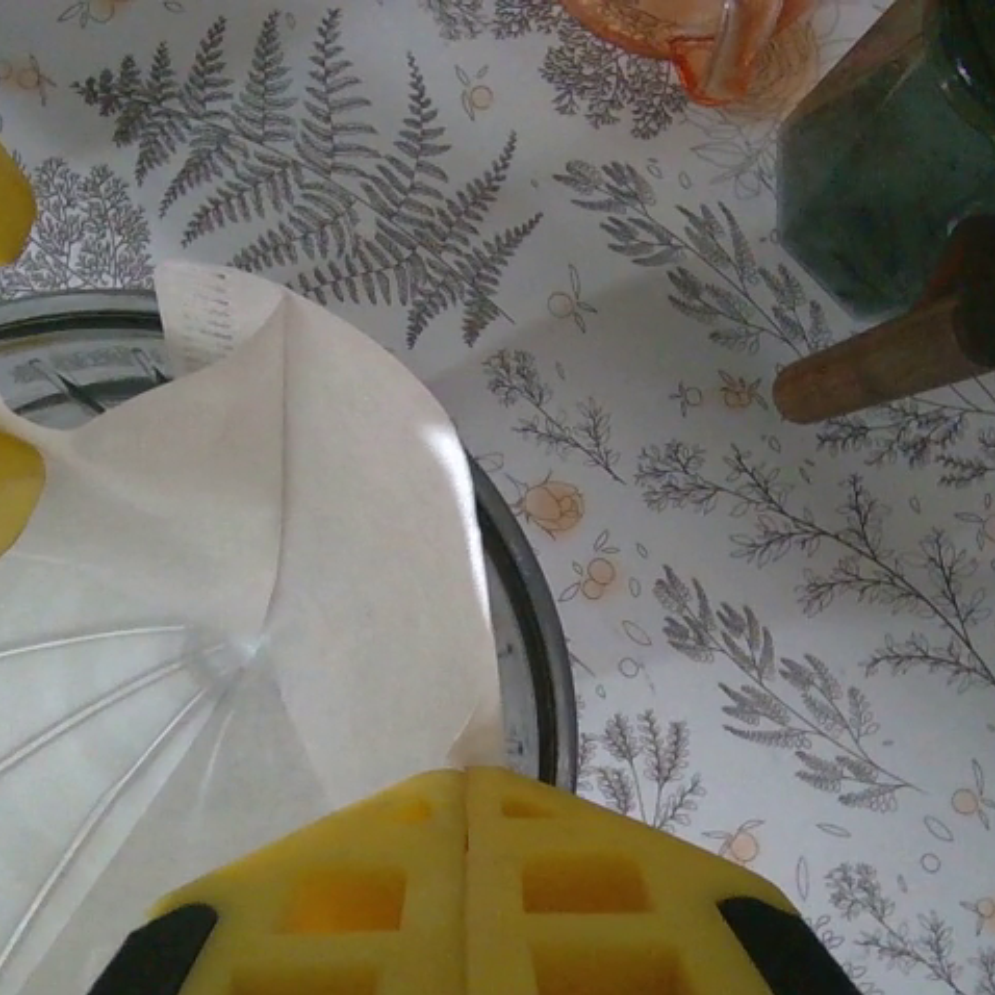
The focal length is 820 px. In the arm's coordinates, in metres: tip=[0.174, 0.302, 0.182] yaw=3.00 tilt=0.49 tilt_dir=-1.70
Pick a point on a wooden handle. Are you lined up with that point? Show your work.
Wooden handle: at (906, 346)
Going straight down, the gripper lands at: (461, 637)
Error right in the picture ≈ 0.105 m
Error up in the picture ≈ 0.074 m
Picture right, in the arm's axes = (cos(yaw), sin(yaw)) = (cos(3.00), sin(3.00)) = (-0.990, 0.141)
Picture up, in the arm's axes = (-sin(yaw), cos(yaw)) = (-0.141, -0.990)
Move = error right × picture right + error up × picture up = 0.105 × (-0.990, 0.141) + 0.074 × (-0.141, -0.990) = (-0.114, -0.058) m
New position = tip + move = (0.174, 0.302) + (-0.114, -0.058) = (0.060, 0.244) m
Distance to move = √((-0.114)² + (-0.058)²) = 0.128 m
Lined up (within 0.02 m)? 0.128 ≥ 0.02, so no
